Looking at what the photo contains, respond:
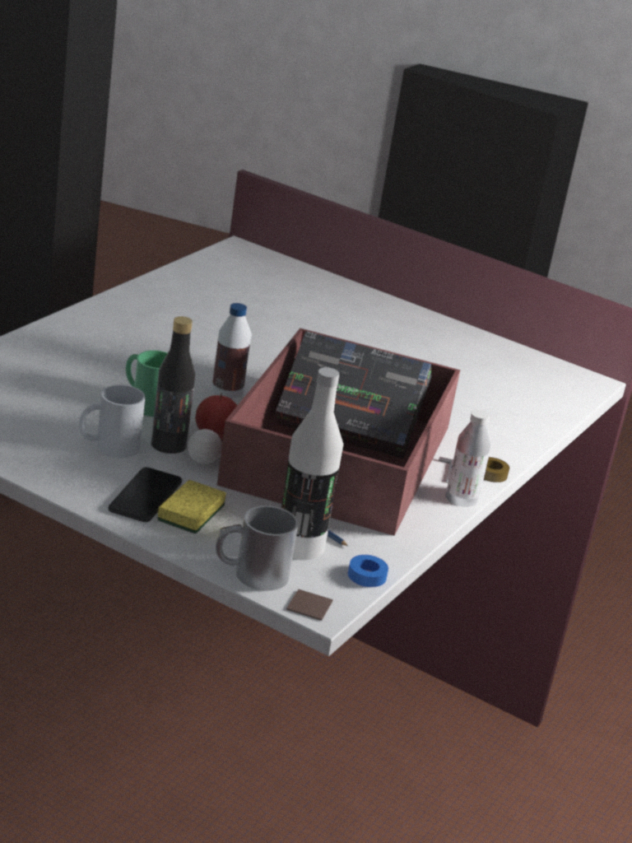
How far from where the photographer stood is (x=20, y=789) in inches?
120.22

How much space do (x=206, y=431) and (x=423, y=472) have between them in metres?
0.370

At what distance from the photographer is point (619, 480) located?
4532 mm

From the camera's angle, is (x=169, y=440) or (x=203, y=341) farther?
(x=203, y=341)

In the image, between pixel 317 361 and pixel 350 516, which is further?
pixel 317 361

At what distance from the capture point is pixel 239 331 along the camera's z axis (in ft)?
8.882

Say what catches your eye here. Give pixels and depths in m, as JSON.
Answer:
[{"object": "mug", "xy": [262, 547], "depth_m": 2.219}]

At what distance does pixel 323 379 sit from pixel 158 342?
770 mm

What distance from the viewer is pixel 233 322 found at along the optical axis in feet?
8.877

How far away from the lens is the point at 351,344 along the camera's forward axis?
2.692 metres

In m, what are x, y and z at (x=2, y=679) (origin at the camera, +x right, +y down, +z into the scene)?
(-0.679, 0.558, 3.340)

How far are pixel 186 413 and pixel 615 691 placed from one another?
1559mm

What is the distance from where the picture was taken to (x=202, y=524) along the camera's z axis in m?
2.373

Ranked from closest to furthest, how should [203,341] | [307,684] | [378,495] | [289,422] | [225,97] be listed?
[378,495] < [289,422] < [203,341] < [307,684] < [225,97]

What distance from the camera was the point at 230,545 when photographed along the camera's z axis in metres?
2.346

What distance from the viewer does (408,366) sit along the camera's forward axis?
8.749ft

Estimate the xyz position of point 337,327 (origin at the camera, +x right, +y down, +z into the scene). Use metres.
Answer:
(0.044, -0.189, 3.096)

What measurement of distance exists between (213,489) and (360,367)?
39.2 centimetres
